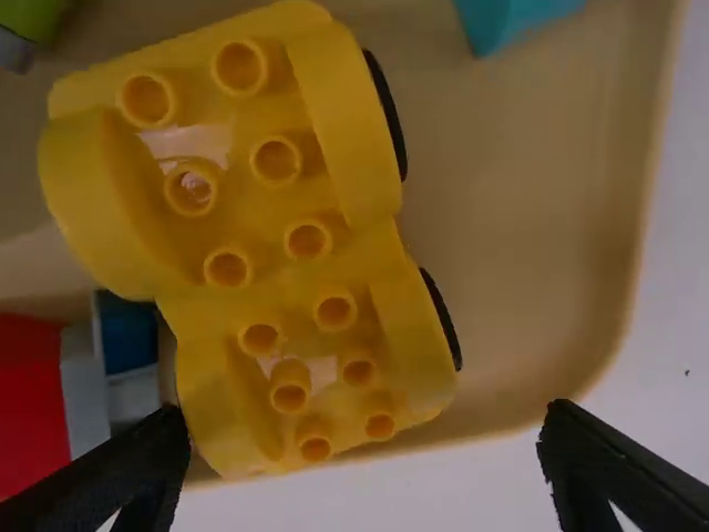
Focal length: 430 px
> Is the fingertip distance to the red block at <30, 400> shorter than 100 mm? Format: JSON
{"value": true}
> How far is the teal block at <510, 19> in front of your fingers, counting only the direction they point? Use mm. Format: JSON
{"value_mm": 24}
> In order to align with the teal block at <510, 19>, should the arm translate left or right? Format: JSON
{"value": "right"}
